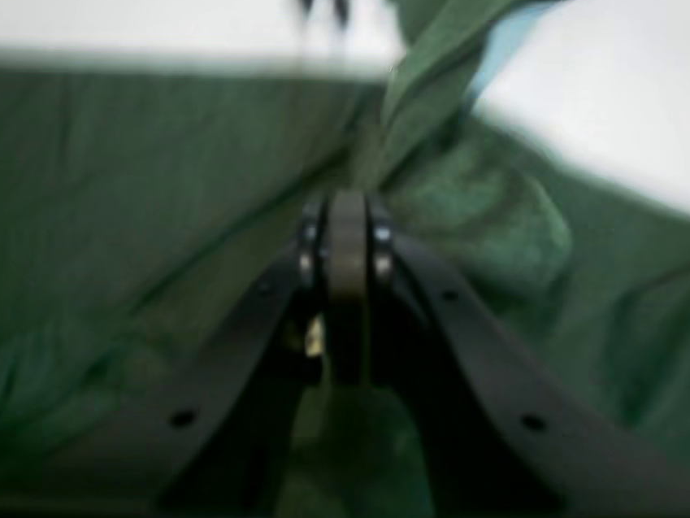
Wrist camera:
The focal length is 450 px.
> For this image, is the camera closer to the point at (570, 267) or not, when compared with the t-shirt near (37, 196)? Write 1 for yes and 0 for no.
1
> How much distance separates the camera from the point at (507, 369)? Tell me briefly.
6.5 cm from the camera.
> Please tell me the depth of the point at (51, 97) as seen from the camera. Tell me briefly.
25.8 cm, roughly.
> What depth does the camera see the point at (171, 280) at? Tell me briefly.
It's roughly 24.4 cm from the lens.
